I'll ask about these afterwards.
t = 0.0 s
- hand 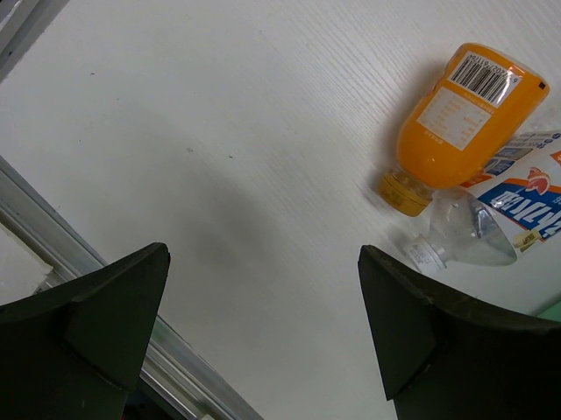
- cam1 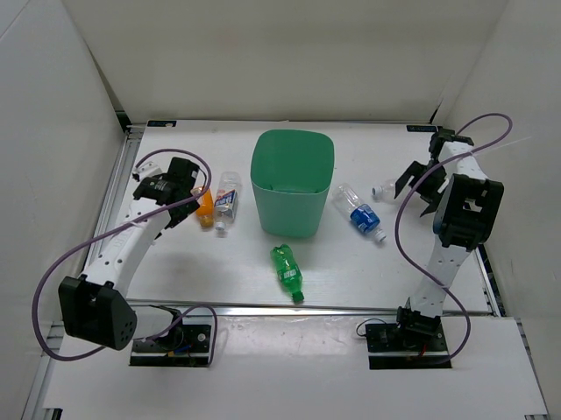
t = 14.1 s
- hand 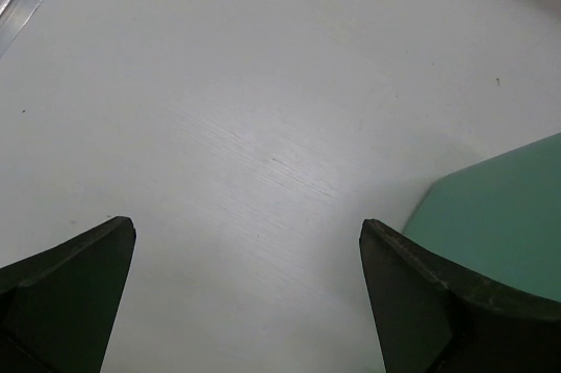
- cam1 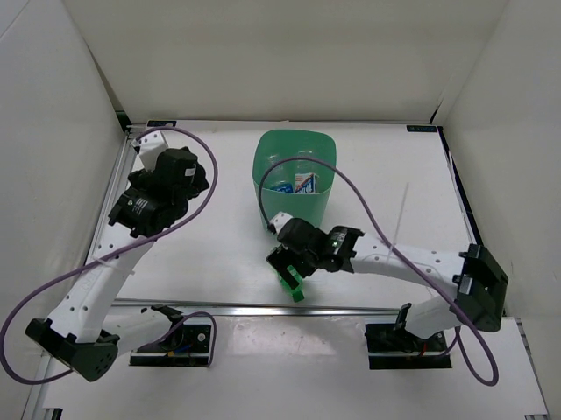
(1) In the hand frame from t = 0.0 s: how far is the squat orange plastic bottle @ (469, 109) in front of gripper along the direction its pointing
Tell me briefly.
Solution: Something like 0.104 m.
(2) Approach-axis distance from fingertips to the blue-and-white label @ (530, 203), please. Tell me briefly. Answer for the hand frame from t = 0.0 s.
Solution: Around 0.067 m forward.
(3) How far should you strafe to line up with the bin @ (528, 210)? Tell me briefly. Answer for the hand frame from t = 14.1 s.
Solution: For the bin @ (528, 210): 0.184 m to the right.
